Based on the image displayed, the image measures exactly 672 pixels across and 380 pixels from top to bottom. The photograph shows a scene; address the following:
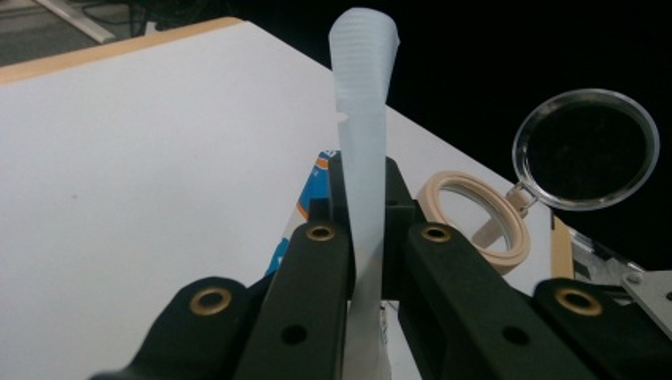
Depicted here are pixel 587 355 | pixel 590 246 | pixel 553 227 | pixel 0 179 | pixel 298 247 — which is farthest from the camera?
pixel 590 246

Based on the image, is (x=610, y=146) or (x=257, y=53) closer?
(x=610, y=146)

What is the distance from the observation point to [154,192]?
0.266 m

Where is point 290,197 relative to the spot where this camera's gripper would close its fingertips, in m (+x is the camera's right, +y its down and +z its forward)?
(-0.046, 0.011, 0.203)

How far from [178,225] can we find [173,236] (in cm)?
1.0

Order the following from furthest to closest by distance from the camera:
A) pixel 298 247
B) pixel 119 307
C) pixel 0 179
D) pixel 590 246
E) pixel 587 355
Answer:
pixel 590 246 → pixel 0 179 → pixel 119 307 → pixel 298 247 → pixel 587 355

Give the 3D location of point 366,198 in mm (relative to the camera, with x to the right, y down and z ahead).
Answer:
(7, 2, 81)

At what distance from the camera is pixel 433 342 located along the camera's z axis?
0.223 feet

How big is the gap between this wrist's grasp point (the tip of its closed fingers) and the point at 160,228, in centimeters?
19.5

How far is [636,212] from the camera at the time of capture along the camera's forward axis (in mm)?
1189

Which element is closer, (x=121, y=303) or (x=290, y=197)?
(x=121, y=303)

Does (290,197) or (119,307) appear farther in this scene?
(290,197)

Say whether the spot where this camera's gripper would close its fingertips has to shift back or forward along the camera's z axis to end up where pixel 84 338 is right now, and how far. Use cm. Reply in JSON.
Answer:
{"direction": "forward", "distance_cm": 8.1}

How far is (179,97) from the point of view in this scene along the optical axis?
0.348 metres

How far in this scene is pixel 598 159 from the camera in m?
0.229

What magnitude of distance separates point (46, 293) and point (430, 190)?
24.0 centimetres

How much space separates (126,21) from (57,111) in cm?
161.9

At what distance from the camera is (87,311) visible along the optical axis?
198mm

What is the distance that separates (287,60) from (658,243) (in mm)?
1464

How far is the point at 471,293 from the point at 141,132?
0.317m

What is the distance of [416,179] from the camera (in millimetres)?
393

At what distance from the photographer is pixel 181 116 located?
0.331 metres

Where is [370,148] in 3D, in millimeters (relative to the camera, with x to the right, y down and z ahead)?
(8, -10, 79)

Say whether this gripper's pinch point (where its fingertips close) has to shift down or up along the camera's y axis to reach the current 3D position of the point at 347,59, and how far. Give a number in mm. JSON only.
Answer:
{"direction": "up", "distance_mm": 26}

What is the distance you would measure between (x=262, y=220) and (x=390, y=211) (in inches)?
8.27

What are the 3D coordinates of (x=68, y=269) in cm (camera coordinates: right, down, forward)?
(-16.4, 4.9, 20.9)

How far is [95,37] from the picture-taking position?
4.551 ft
